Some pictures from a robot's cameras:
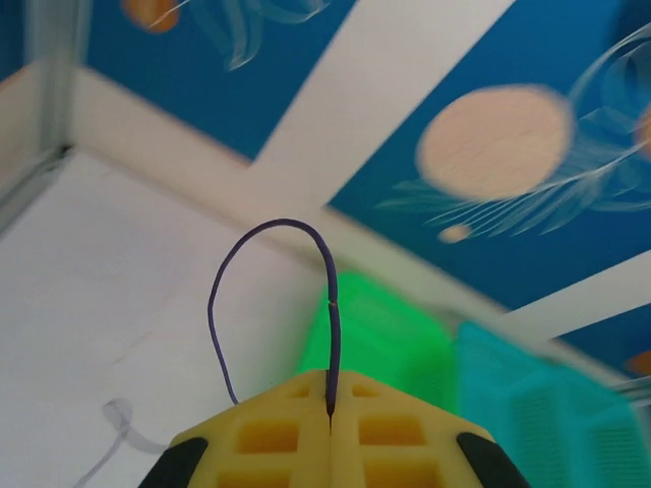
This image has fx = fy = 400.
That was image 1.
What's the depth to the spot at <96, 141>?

59.7 cm

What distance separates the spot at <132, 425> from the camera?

45.3 cm

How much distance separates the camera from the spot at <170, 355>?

51.4 cm

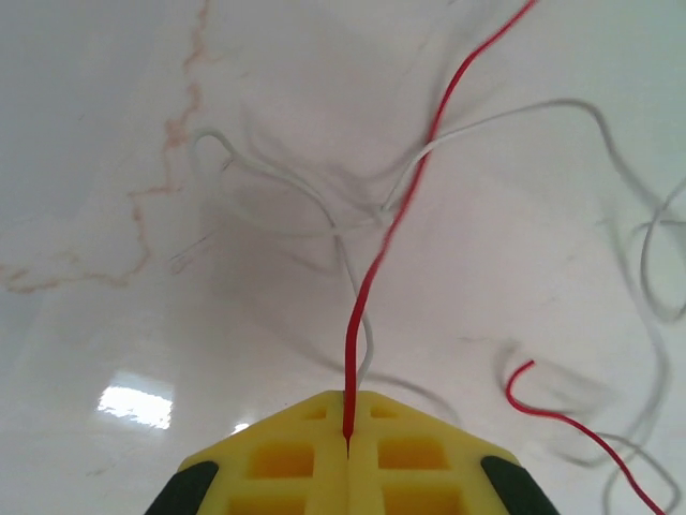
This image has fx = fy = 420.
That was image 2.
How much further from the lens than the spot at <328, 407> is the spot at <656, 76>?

6.3 cm

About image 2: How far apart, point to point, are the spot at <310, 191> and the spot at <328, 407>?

6.4 cm

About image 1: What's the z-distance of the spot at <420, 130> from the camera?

49.7 cm

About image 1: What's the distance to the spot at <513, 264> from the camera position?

64.8 cm

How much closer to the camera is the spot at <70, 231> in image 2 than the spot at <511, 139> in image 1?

37.5 cm

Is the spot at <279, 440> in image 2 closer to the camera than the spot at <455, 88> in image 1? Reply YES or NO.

YES

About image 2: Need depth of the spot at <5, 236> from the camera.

10.8 cm

